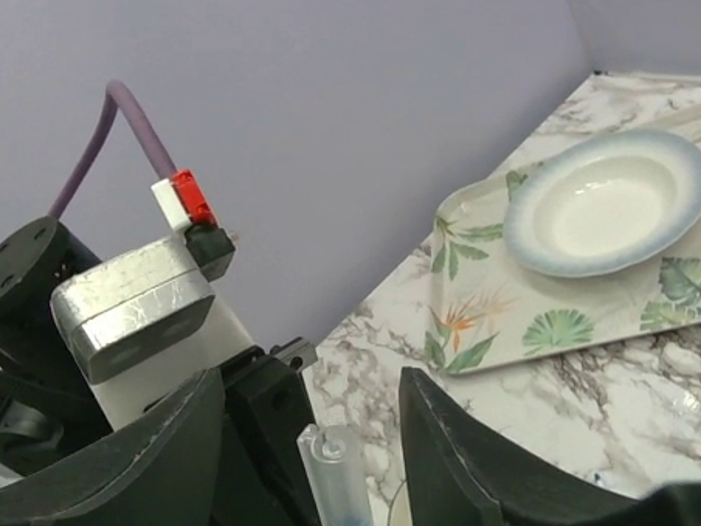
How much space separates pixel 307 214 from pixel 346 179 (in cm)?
6.8

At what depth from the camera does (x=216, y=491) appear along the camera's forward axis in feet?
0.638

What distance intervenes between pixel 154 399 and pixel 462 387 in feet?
1.573

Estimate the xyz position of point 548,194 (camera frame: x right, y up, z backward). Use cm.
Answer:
(22.9, 7.8, -71.7)

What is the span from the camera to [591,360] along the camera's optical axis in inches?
22.89

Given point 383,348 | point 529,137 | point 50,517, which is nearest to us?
point 50,517

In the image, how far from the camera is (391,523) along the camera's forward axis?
50.3cm

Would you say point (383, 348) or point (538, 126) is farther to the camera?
point (538, 126)

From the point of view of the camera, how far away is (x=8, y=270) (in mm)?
240

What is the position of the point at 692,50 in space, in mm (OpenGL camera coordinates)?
(421, 261, -773)

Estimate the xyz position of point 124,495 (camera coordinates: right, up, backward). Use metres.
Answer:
(-0.030, -0.031, -0.078)

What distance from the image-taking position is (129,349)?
7.14 inches

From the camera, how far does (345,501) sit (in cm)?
14.4

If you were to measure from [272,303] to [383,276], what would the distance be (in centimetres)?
17.0

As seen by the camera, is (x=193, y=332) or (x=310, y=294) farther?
(x=310, y=294)

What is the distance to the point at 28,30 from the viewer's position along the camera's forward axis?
57.5 centimetres

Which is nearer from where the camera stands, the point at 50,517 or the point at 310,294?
the point at 50,517

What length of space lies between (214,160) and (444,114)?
1.050 feet

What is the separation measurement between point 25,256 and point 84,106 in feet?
1.420

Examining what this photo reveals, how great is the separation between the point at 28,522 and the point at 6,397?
300mm

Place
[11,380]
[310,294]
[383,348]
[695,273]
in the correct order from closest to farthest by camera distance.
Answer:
[11,380] → [695,273] → [383,348] → [310,294]

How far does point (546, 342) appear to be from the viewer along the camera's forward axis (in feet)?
2.020

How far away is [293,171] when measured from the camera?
755 mm
